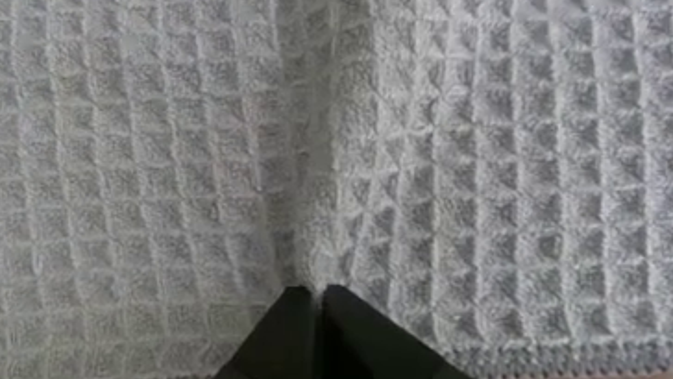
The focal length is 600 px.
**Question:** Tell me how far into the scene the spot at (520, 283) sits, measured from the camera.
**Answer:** approximately 4.8 inches

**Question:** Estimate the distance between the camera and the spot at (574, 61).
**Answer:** approximately 5.1 inches

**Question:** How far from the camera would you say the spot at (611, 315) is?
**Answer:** approximately 4.7 inches

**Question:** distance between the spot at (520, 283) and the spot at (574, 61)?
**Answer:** approximately 1.8 inches

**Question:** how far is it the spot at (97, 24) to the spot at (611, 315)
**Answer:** approximately 4.8 inches

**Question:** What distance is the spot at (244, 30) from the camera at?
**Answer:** approximately 5.2 inches

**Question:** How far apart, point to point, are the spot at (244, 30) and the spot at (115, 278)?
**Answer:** approximately 2.4 inches

